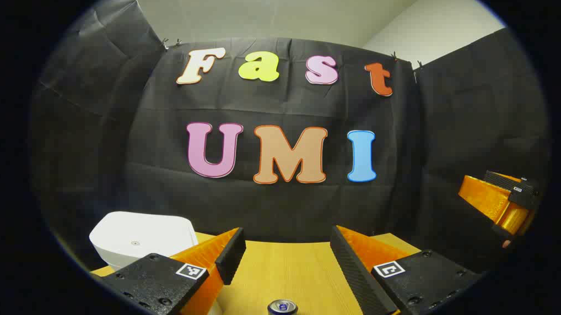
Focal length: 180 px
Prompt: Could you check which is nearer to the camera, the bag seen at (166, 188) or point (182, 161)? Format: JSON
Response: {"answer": null}

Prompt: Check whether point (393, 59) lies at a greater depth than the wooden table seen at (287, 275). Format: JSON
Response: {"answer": true}

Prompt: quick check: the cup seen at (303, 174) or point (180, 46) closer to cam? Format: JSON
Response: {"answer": null}

